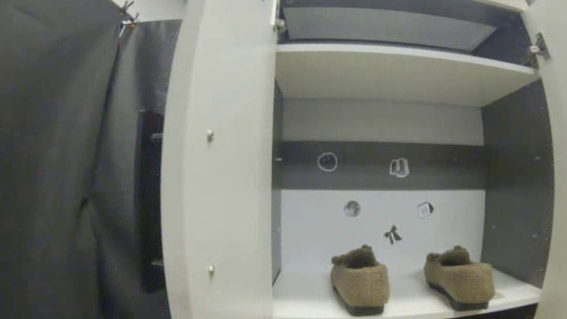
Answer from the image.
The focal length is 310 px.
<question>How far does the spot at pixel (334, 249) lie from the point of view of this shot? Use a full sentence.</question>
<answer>The z-distance from the camera to the spot at pixel (334, 249) is 67.9 cm.</answer>
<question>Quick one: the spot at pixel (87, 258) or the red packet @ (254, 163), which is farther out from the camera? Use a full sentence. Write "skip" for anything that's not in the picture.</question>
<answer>skip</answer>
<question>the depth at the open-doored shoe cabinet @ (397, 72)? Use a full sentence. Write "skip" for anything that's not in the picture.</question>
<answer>The estimated depth of the open-doored shoe cabinet @ (397, 72) from the camera is 53.1 cm.</answer>
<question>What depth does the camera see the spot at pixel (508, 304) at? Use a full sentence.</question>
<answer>From the lens, the spot at pixel (508, 304) is about 34.3 cm away.</answer>
